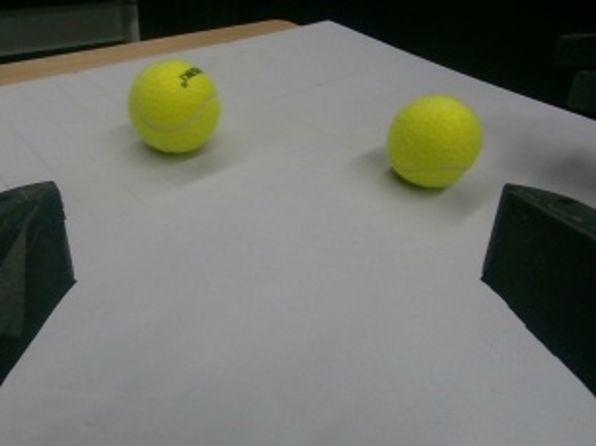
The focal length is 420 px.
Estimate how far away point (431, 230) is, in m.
0.293
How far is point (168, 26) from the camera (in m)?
1.701
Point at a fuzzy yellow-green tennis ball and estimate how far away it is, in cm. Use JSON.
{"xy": [174, 108], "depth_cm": 28.9}
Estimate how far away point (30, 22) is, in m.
1.461
